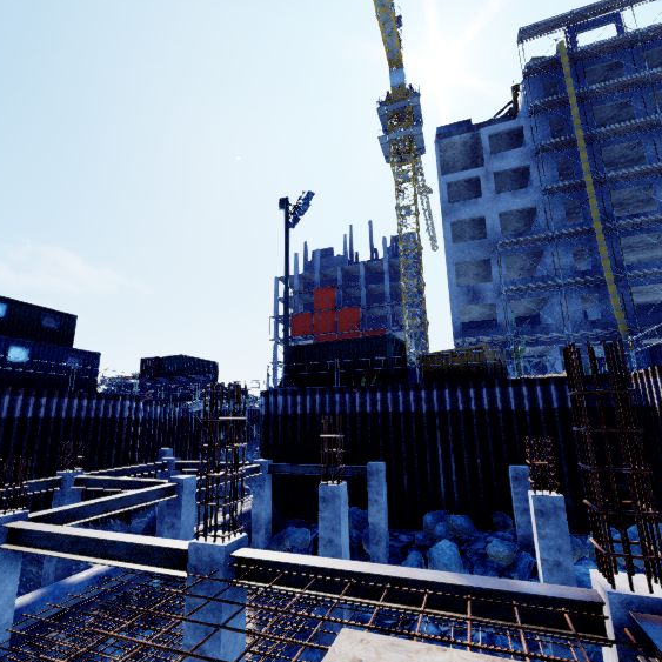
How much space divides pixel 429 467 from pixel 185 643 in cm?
1264

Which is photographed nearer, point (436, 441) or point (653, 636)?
point (653, 636)

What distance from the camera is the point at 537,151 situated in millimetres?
32326

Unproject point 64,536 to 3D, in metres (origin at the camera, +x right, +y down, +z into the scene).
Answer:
(-4.66, 3.60, 6.46)

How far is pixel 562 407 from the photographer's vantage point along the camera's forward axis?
14.9m

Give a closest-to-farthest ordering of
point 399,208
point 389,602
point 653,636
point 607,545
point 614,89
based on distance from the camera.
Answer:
point 653,636 < point 607,545 < point 389,602 < point 614,89 < point 399,208

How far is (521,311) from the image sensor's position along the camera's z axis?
36.1 meters

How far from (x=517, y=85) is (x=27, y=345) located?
44.3m

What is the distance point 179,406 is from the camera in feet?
99.7

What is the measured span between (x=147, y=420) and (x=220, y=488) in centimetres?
811

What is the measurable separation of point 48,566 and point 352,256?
2584 inches

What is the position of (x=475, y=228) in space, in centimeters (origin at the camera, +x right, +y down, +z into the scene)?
(1396, -986, 3674)

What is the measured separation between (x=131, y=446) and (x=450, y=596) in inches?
844

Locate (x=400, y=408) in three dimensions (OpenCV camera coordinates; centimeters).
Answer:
(308, 349, 1687)

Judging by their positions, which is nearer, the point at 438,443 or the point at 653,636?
the point at 653,636

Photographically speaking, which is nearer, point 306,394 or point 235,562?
point 235,562

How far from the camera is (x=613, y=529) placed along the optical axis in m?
11.9

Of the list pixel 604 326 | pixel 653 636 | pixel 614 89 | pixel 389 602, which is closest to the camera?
pixel 653 636

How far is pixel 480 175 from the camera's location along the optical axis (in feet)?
113

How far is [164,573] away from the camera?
5498mm

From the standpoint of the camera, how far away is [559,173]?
35180mm

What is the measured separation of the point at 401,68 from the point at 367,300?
112 ft

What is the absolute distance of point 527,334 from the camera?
99.3ft
